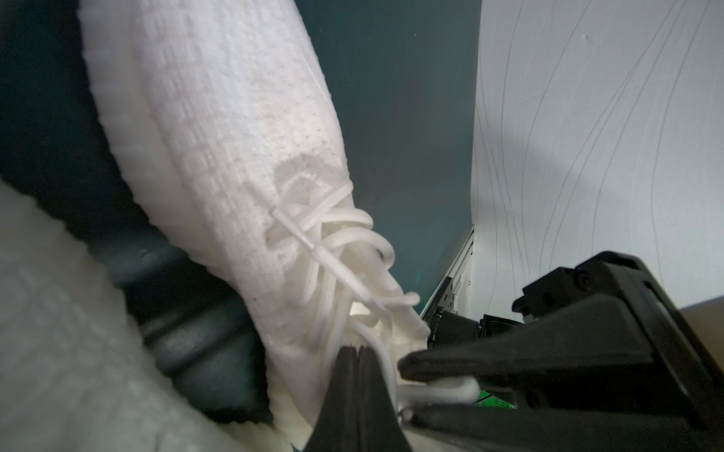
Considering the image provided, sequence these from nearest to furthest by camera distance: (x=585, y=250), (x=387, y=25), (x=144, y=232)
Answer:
1. (x=144, y=232)
2. (x=387, y=25)
3. (x=585, y=250)

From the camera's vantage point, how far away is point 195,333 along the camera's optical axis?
108 millimetres

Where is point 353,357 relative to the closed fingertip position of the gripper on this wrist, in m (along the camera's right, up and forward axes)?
(-0.002, 0.006, -0.009)

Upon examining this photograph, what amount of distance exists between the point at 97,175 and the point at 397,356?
13.0cm

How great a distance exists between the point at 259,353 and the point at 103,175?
10.1 centimetres

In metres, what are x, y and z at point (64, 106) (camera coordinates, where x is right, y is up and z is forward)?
(-0.083, 0.030, 0.071)

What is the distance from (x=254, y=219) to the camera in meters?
0.075

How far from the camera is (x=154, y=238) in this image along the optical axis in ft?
0.300

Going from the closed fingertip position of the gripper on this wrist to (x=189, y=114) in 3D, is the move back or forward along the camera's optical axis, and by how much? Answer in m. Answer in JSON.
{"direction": "back", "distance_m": 0.032}

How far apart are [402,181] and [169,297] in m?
0.207

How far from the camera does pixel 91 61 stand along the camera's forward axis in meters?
0.063

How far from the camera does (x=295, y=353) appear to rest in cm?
9.0

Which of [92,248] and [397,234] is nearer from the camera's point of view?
[92,248]

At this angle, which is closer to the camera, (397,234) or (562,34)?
(397,234)

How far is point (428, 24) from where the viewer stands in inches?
10.26

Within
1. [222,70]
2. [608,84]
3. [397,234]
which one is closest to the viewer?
[222,70]

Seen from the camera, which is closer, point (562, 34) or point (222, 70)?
point (222, 70)

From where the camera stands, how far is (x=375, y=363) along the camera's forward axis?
8.4 cm

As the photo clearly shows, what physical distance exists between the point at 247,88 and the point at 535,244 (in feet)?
2.161

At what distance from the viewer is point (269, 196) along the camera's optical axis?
7.7 cm

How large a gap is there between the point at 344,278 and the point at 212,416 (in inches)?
3.70

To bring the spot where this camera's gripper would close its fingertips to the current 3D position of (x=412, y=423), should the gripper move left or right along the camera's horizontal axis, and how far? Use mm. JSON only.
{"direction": "right", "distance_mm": 22}

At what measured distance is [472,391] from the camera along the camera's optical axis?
10.2cm

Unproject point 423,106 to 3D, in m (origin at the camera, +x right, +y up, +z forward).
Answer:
(0.071, 0.115, 0.275)

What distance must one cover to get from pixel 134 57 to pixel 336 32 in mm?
123

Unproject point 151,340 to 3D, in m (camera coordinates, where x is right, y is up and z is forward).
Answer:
(-0.077, -0.042, 0.094)

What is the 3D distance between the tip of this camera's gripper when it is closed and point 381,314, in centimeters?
1.9
